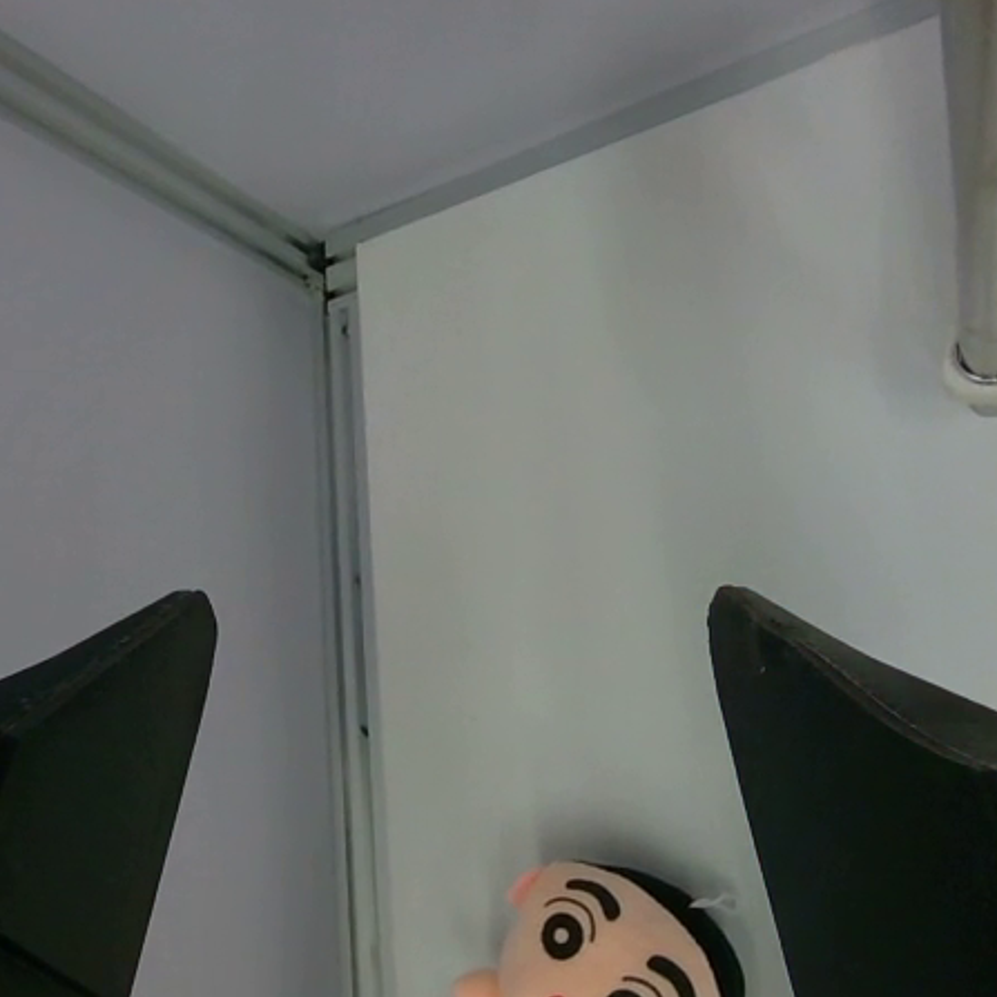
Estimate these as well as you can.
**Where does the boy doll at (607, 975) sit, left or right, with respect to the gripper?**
Right

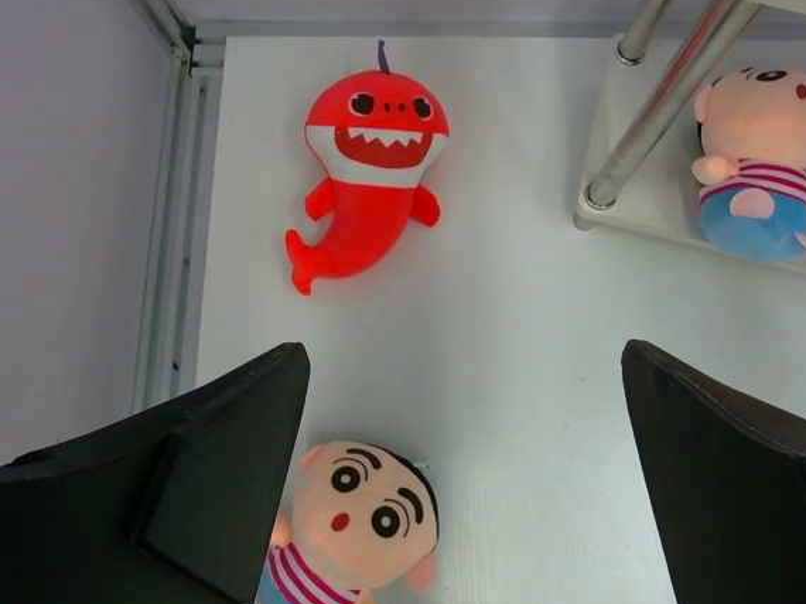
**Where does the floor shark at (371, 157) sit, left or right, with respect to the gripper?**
Left

